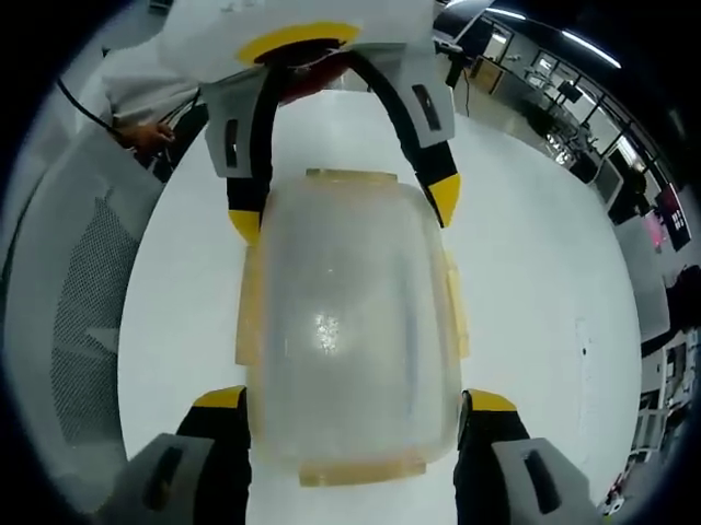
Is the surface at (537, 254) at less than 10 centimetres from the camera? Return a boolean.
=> false
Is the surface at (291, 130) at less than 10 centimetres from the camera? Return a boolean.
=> false
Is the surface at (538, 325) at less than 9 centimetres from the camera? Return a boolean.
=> false
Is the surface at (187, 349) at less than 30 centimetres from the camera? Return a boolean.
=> true
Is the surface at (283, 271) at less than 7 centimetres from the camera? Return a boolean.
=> false
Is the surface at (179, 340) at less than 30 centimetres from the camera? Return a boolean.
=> true
